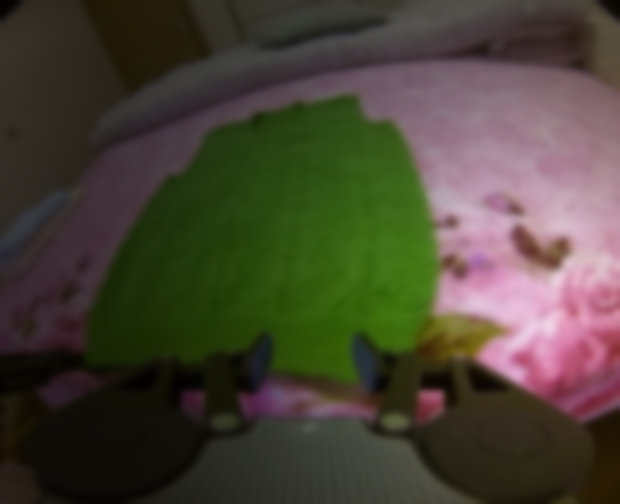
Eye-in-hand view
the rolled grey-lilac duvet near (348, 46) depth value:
23.0 in.
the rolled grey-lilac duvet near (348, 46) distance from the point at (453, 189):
23.3 in.
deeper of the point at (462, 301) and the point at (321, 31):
The point at (321, 31).
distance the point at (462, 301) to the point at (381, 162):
7.7 in.
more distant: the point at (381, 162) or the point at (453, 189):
The point at (381, 162).
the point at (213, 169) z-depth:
16.6 in.
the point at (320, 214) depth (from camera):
11.1 in.
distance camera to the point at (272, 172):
14.2 in.
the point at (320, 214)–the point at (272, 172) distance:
4.8 in.
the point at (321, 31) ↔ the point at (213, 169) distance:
22.7 in.
